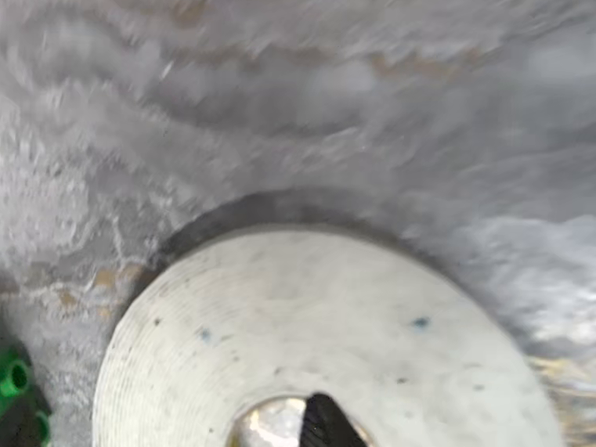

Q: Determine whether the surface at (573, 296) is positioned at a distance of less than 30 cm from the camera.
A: yes
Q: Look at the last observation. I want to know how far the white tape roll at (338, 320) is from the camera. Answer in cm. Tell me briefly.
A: I'd estimate 14.2 cm.
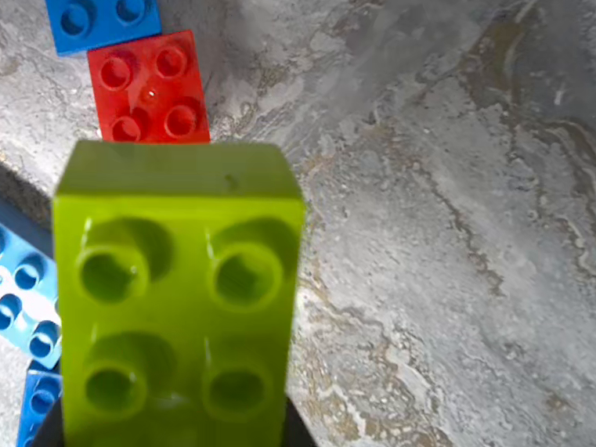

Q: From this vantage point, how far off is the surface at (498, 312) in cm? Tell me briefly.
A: Maybe 22.6 cm.
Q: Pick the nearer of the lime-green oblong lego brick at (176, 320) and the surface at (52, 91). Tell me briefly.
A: The lime-green oblong lego brick at (176, 320) is nearer.
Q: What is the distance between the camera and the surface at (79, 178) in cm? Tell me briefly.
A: 6.6 cm from the camera.
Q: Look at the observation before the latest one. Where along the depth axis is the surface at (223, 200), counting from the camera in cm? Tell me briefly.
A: Looks like 14.8 cm.
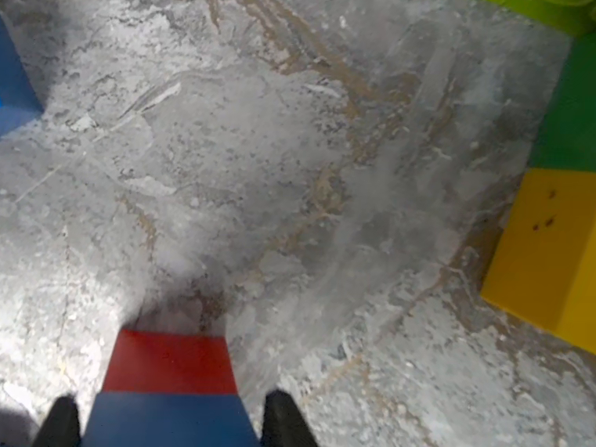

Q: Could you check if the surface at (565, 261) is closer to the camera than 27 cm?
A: yes
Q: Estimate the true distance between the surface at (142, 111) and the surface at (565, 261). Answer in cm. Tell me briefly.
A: That's roughly 11.4 cm.
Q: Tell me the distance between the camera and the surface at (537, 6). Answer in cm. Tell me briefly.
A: About 16.4 cm from the camera.
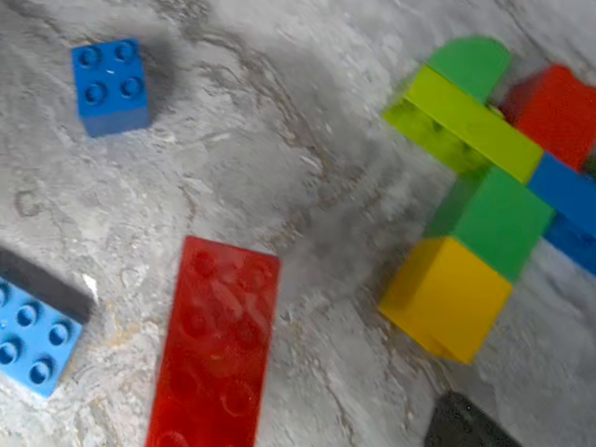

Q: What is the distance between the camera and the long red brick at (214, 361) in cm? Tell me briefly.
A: The long red brick at (214, 361) sits about 16.4 cm away.
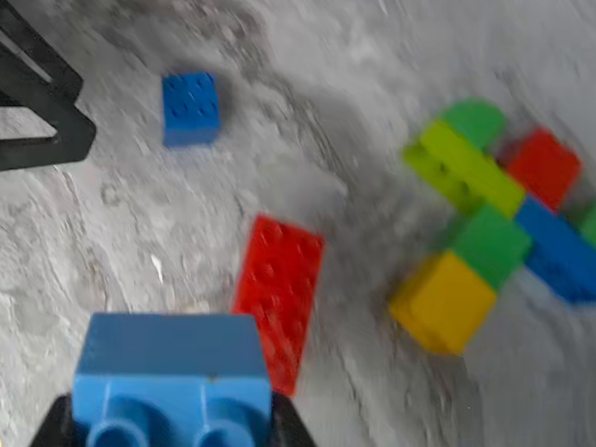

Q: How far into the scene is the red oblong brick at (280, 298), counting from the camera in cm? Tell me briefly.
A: Somewhere near 23.2 cm.
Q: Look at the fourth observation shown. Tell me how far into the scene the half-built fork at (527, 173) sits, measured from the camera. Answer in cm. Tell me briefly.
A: It's roughly 26.9 cm from the lens.
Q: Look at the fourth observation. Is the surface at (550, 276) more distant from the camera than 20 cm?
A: yes
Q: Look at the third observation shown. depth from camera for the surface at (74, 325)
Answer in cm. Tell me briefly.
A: Roughly 15.2 cm.
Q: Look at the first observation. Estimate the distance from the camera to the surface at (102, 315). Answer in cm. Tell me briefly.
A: Somewhere near 16.0 cm.
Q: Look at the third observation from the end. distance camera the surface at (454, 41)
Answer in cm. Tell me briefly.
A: Estimated at 16.6 cm.
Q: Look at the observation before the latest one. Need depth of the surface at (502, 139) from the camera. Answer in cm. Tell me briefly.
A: Approximately 26.8 cm.
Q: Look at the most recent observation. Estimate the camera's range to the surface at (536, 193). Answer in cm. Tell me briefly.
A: Estimated at 34.7 cm.
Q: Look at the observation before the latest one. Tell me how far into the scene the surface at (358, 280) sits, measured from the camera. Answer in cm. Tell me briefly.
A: Looks like 27.9 cm.
